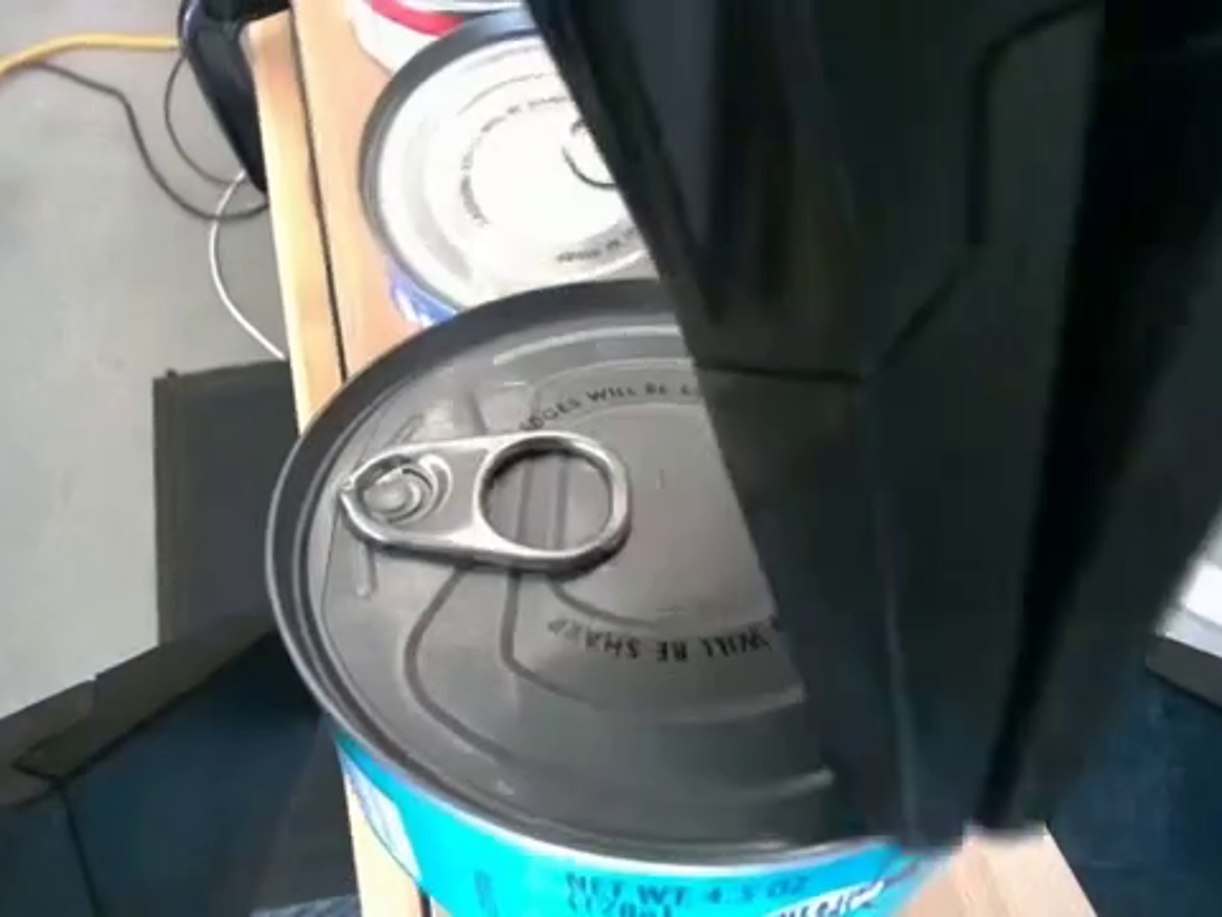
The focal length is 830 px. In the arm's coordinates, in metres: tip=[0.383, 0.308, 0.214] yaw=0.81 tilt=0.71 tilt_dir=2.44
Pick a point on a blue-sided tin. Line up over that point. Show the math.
Blue-sided tin: at (523, 587)
Going straight down, the gripper lands at: (659, 610)
Offset right in the picture: about -0.016 m
Offset up in the picture: about -0.001 m
Picture right, in the arm's axes = (cos(yaw), sin(yaw)) = (cos(0.81), sin(0.81)) = (0.689, 0.724)
Picture up, in the arm's axes = (-sin(yaw), cos(yaw)) = (-0.724, 0.689)
Move = offset right * picture right + offset up * picture up = -0.016 * (0.689, 0.724) + (-0.001) * (-0.724, 0.689) = (-0.010, -0.012) m
Target = tip + move = (0.383, 0.308) + (-0.010, -0.012) = (0.373, 0.296) m
Distance to move = sqrt((-0.010)^2 + (-0.012)^2) = 0.016 m
Lined up to begin with (within 0.02 m)? 0.016 < 0.02, so yes
